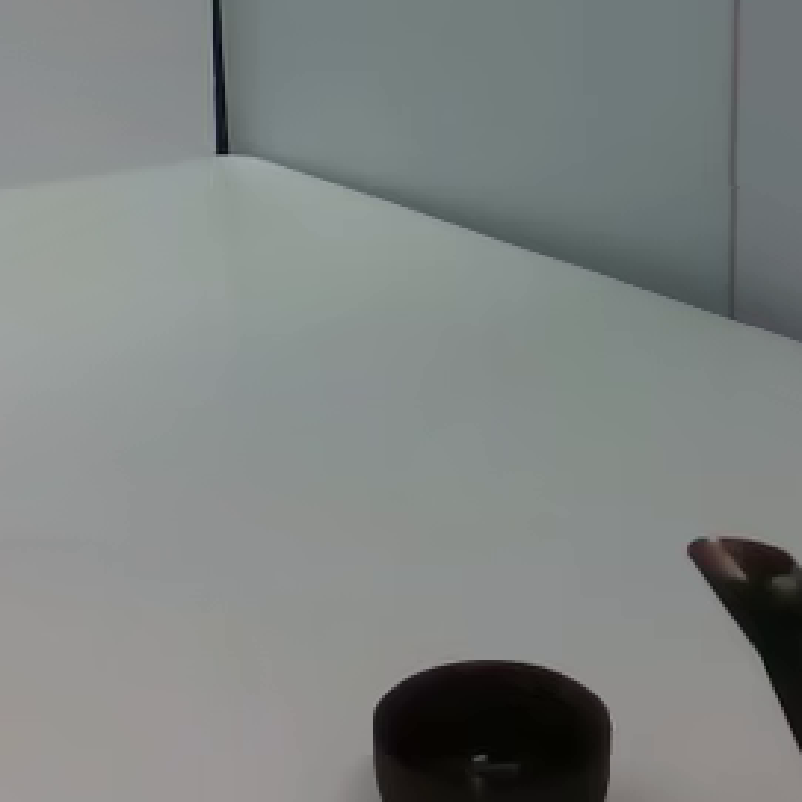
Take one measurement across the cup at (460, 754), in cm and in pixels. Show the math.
Real size ≈ 4.9 cm
Opposite edges: (374, 754), (608, 754)
Size in the image = 608 - 374 = 234 px
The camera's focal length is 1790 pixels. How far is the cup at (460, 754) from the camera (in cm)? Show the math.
Distance from the camera = focal length × real size / size in the image = 1790 × 4.9 / 234 = 37.5 cm
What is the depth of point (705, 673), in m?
0.46
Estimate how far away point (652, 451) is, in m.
0.60
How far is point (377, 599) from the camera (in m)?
0.49
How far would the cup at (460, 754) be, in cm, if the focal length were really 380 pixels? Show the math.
Distance from the camera = focal length × real size / size in the image = 380 × 4.9 / 234 = 8.0 cm
